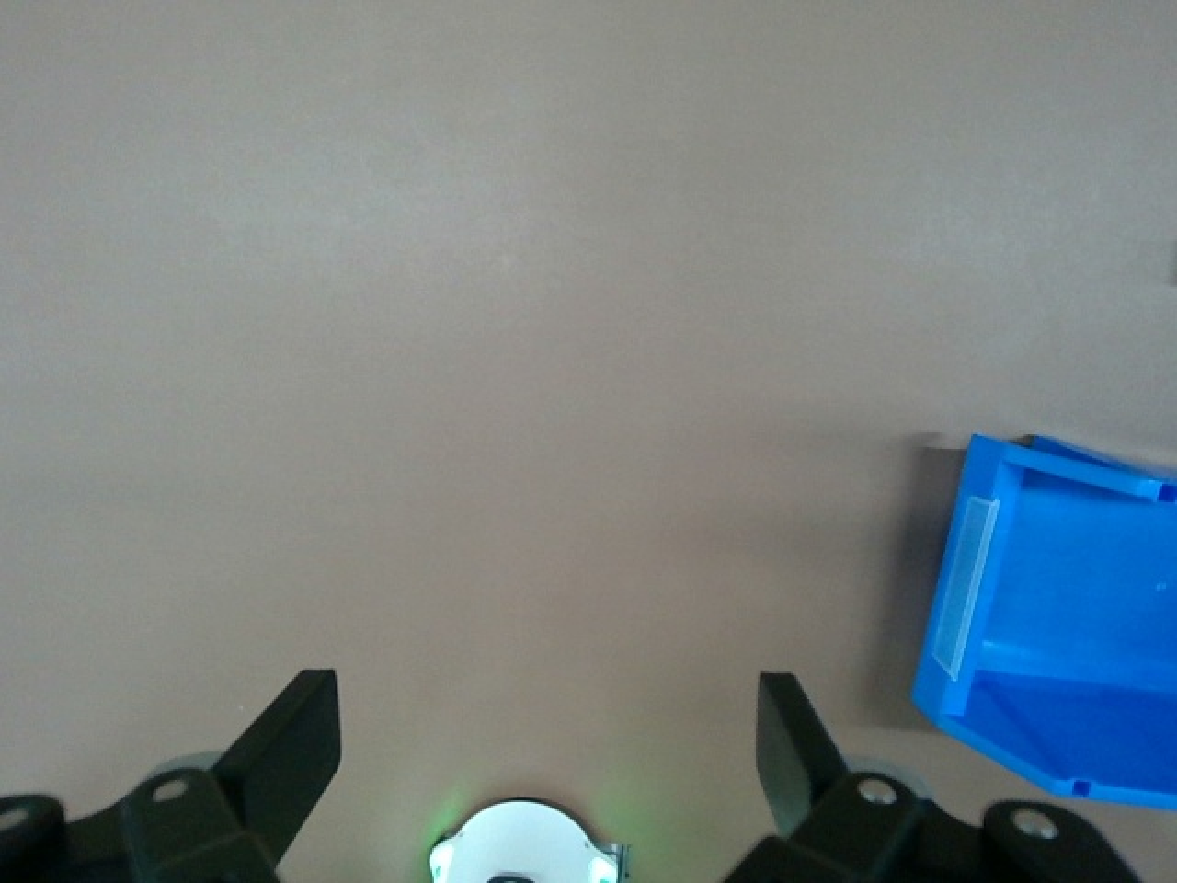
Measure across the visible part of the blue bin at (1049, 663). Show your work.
Real span ≈ 25.0 cm
Edges: (1040, 784), (1082, 448)
Apparent span = √((1082 - 1040)² + (784 - 448)²) = 339 px
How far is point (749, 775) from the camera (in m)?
0.668
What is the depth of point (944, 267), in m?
0.570
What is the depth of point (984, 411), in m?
0.590
